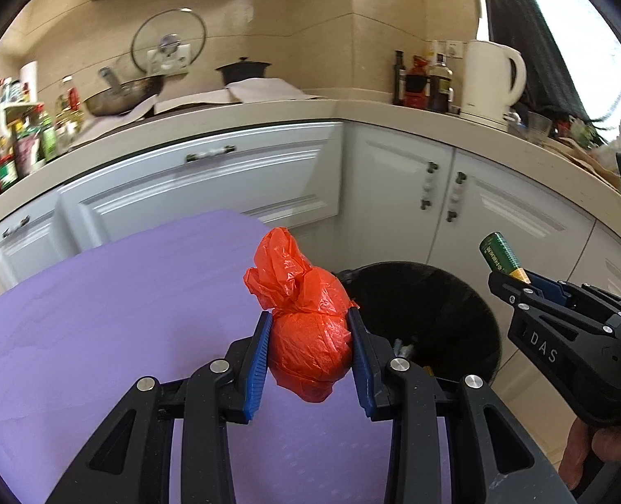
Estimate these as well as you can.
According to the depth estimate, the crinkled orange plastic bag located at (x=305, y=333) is 3.7 inches from the camera.
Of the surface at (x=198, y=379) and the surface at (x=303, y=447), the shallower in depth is the surface at (x=198, y=379).
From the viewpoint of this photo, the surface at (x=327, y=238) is 36.6 inches away.
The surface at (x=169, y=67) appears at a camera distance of 27.2 inches.
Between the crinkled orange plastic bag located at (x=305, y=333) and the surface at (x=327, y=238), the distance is 33.2 inches.
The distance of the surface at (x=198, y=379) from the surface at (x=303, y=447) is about 4.5 inches.
